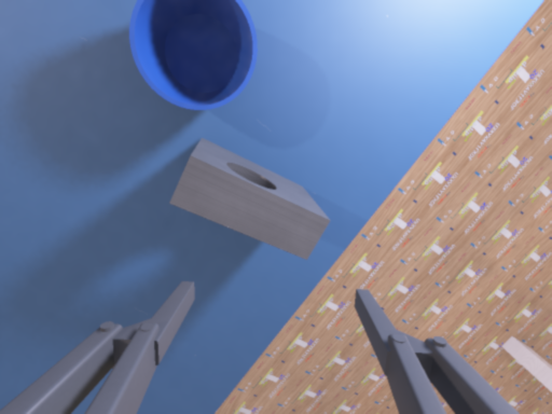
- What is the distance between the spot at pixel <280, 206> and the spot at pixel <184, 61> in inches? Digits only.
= 7
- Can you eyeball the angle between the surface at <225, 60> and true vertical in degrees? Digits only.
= 90
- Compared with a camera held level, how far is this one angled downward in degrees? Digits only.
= 69
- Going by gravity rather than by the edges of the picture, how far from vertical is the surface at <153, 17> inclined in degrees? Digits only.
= 9
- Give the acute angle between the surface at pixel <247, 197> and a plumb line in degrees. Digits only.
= 90
